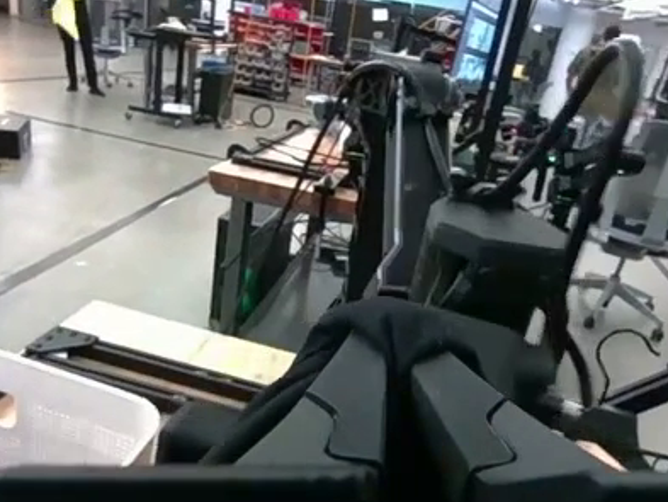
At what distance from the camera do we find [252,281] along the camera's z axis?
203.3 centimetres

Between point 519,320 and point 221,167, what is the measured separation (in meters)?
1.501

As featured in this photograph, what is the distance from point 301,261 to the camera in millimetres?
2860

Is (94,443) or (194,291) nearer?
(94,443)

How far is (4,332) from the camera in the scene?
209.2cm

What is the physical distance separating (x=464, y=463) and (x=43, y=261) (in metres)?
2.977

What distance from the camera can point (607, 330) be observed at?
3107 mm

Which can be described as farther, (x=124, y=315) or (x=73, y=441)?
(x=124, y=315)

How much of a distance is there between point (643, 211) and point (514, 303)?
3.488 meters

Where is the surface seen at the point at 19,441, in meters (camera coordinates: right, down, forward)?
(-0.206, 0.125, 0.356)

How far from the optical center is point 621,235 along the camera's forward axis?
3243 mm

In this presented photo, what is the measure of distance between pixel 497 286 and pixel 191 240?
10.244 ft

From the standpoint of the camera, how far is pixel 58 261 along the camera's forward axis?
270.4cm

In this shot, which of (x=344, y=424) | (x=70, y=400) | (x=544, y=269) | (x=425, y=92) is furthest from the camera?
(x=425, y=92)

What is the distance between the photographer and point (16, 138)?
3768 millimetres

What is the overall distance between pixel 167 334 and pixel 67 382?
0.435 metres

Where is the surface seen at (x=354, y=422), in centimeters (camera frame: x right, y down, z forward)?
(0.3, 2.1, 6.7)

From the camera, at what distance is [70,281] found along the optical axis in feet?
8.338

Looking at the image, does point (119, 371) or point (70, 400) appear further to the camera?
point (119, 371)

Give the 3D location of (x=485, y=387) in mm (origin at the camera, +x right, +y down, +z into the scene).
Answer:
(21, 19, 77)

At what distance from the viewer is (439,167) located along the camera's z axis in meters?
0.397

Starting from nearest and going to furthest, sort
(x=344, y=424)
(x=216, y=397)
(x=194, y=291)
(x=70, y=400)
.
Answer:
1. (x=344, y=424)
2. (x=70, y=400)
3. (x=216, y=397)
4. (x=194, y=291)

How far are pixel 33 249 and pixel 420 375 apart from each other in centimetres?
309.4
